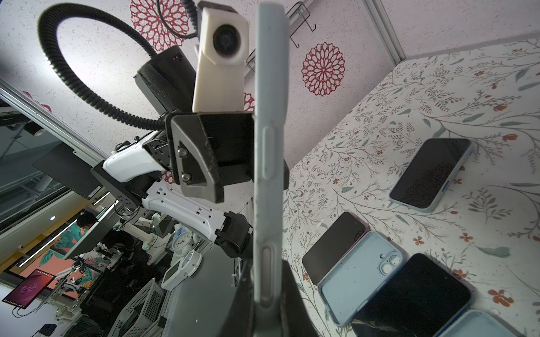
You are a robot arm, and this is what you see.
What's the biggest dimension of the phone case located at <372, 261>, in inches? Format: JSON
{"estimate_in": 5.9}
camera to the phone case located at <372, 261> distance pls
I need it in inches. Format: JSON
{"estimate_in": 12.6}
